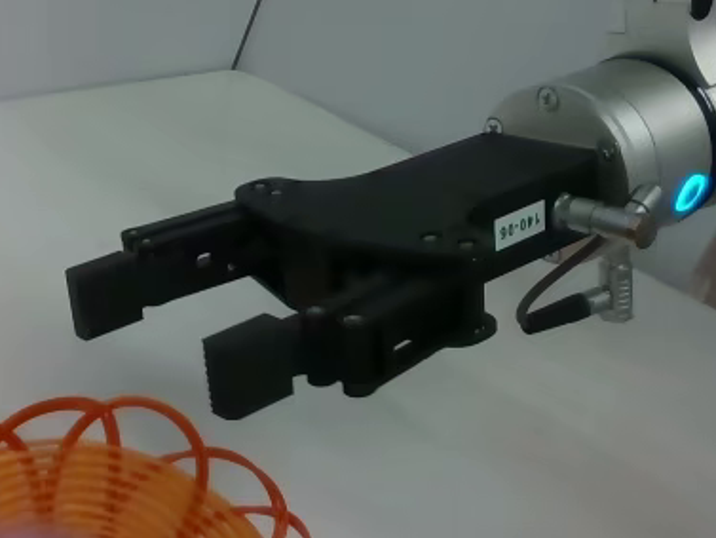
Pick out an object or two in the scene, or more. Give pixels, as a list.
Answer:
- basket (244, 514)

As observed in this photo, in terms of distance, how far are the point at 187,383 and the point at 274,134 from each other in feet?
1.164

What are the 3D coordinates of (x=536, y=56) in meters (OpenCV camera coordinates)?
(0.125, -0.151, 0.828)

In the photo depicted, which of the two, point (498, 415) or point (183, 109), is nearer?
point (498, 415)

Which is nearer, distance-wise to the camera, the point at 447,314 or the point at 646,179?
the point at 447,314

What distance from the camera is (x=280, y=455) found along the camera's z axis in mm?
447

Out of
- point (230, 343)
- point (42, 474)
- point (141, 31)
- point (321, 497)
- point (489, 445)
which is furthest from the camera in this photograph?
point (141, 31)

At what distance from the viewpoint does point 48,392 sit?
423 millimetres

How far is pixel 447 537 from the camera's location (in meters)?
0.446

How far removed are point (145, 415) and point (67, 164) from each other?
22.0 centimetres

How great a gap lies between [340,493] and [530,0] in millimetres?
483

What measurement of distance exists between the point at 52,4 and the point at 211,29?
0.660 ft

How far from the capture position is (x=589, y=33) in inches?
31.89

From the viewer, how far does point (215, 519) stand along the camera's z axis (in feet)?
1.110

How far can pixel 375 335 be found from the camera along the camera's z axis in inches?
10.74

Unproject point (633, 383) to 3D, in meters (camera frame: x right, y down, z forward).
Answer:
(0.147, 0.061, 0.647)

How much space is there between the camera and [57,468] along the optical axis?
0.325 m

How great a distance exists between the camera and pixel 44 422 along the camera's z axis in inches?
15.89
